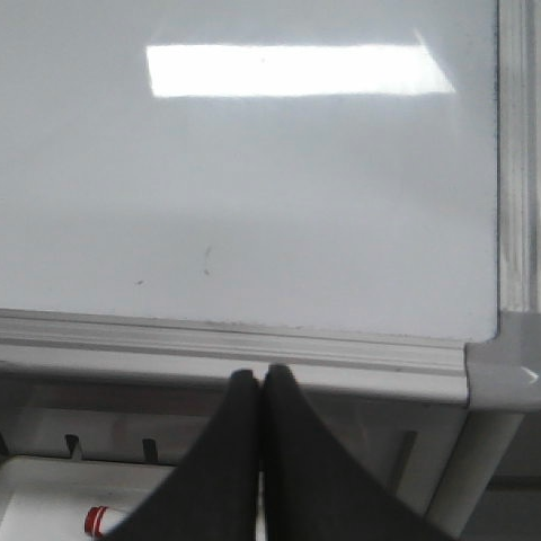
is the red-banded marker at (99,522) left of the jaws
Yes
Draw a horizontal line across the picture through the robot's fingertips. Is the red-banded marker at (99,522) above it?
No.
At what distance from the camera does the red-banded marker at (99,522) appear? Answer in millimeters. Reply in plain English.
Estimated at 286 mm.
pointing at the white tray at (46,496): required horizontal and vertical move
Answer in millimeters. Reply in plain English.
The offset is 116 mm left and 155 mm down.
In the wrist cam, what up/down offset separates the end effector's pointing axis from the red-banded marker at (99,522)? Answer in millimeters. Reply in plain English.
Target offset 157 mm down.
